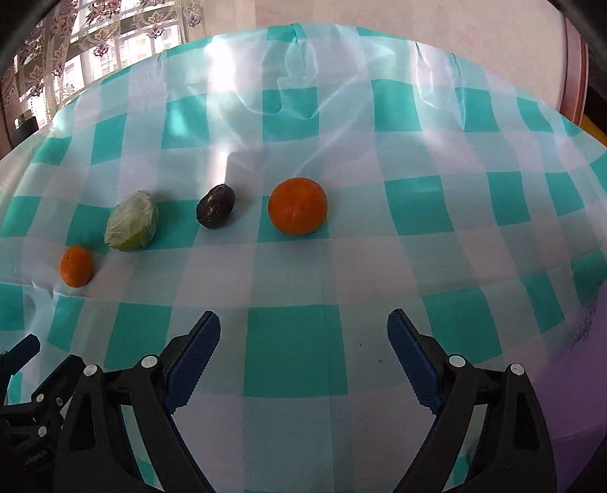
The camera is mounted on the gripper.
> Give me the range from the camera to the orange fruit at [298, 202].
16 centimetres
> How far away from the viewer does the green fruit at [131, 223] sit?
16 centimetres
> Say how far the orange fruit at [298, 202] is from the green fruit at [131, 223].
14 centimetres
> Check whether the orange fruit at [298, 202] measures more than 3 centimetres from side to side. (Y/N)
Y
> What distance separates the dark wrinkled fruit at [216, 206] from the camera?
17 centimetres
